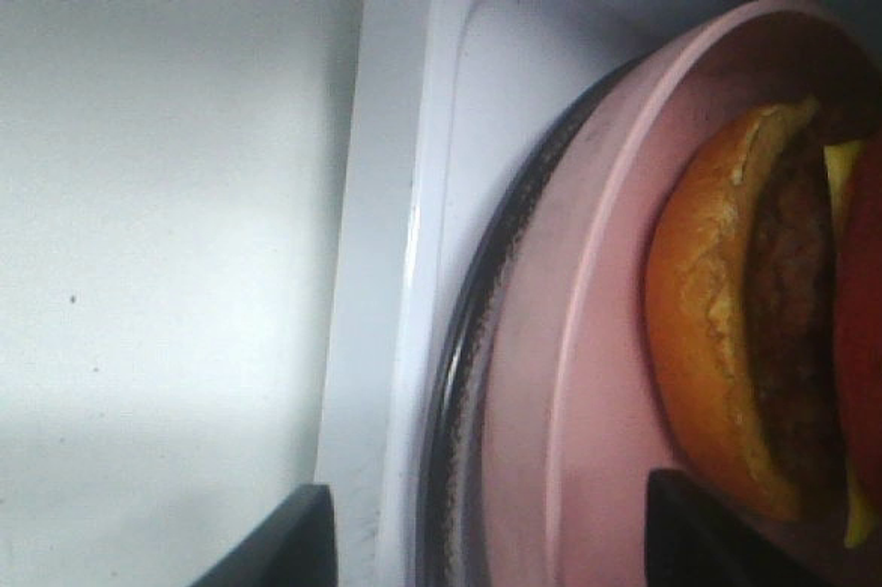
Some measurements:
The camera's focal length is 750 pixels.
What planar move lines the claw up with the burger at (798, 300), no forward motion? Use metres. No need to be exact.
right by 0.07; up by 0.02
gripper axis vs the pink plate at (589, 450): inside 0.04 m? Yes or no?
Yes.
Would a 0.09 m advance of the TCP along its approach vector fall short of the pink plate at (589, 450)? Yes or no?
No.
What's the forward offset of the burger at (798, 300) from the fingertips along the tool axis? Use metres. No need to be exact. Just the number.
0.04
